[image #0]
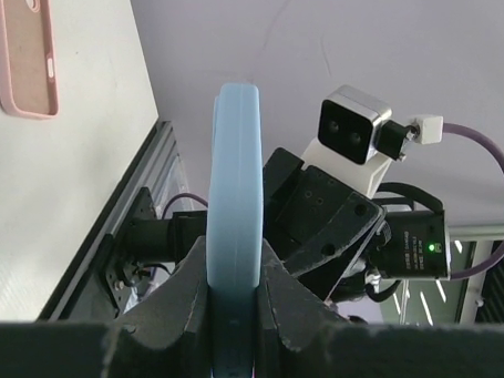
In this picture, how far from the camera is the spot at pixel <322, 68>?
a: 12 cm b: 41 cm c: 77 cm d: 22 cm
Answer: c
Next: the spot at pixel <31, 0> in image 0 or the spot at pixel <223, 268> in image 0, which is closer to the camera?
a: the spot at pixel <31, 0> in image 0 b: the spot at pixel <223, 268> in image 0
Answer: b
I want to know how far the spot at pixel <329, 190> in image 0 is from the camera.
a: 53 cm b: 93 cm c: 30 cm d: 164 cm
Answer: c
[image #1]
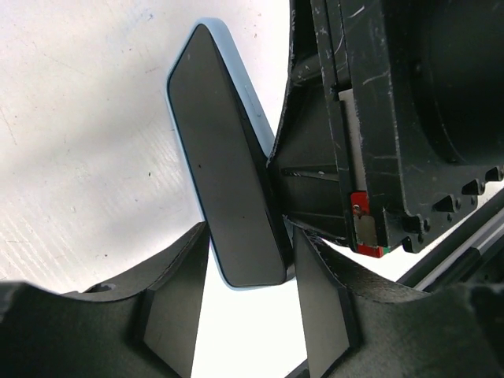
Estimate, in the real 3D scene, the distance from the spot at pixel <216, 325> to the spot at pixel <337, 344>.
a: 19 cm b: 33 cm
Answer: a
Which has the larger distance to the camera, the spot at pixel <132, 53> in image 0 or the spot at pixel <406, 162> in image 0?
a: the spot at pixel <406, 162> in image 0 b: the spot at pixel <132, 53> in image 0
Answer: a
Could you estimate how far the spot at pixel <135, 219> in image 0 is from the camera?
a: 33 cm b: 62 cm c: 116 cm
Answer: b
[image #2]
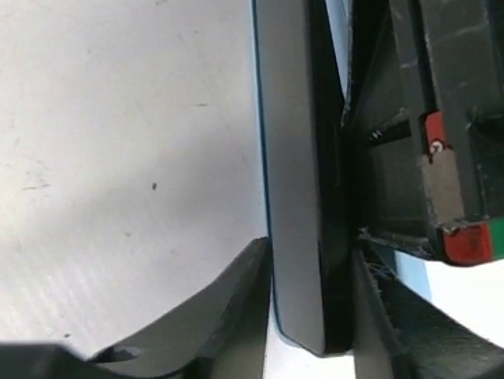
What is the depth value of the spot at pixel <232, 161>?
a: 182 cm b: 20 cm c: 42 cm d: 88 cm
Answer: b
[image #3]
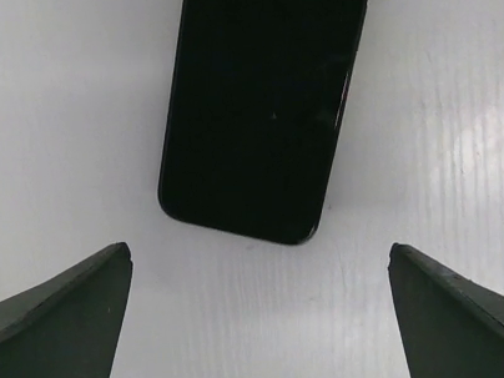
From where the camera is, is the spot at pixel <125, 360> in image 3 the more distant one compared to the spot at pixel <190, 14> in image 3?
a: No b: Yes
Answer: b
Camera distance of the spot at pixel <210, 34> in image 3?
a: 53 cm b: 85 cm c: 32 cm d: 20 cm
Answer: d
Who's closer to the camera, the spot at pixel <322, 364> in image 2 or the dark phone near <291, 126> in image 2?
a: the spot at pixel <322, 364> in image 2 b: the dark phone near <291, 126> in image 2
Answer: b
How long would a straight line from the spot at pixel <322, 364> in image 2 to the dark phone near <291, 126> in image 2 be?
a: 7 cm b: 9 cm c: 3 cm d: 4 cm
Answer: b
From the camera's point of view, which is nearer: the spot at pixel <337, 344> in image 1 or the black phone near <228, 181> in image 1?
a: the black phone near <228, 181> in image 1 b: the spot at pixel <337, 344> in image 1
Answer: b
